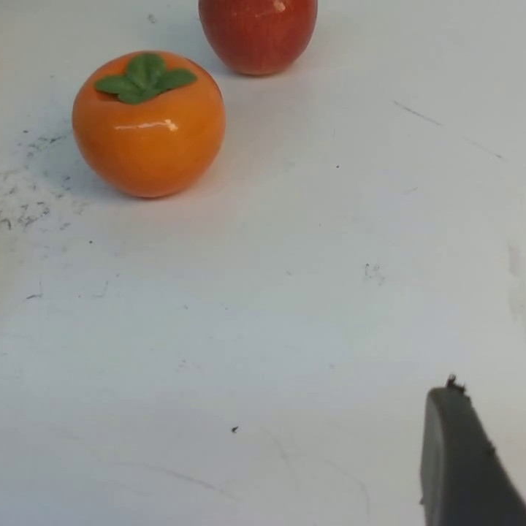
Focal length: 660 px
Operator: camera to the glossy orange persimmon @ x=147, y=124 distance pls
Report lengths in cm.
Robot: ~33.3cm.
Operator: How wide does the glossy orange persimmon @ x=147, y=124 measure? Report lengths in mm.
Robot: ~81mm.
